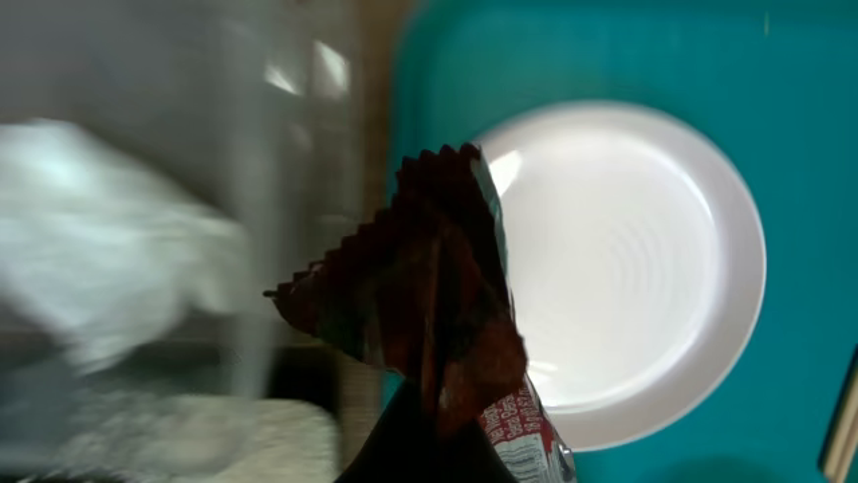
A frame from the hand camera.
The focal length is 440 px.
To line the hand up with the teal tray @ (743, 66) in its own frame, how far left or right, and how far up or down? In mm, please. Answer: right by 157 millimeters, then up by 57 millimeters
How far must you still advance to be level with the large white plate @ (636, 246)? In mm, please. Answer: approximately 139 millimeters
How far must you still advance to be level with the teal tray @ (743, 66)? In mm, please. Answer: approximately 163 millimeters
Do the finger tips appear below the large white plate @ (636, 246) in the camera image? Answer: yes
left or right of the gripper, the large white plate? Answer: right
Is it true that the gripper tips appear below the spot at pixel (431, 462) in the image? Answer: no
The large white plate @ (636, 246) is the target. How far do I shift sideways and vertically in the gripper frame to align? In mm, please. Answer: right by 111 millimeters, then down by 32 millimeters
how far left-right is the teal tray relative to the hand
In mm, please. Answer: right by 157 millimeters
